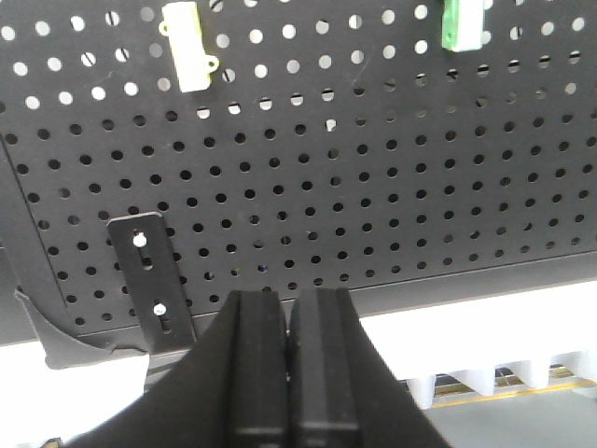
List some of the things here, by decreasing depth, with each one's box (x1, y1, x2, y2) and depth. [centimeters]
- black metal bracket: [15, 290, 143, 370], 27.8 cm
- black metal bracket: [107, 212, 196, 355], 25.3 cm
- black perforated metal panel: [0, 0, 597, 334], 24.0 cm
- yellow plastic part: [160, 1, 219, 92], 20.6 cm
- green and white plastic part: [442, 0, 485, 52], 20.5 cm
- black metal bracket: [67, 289, 450, 448], 7.8 cm

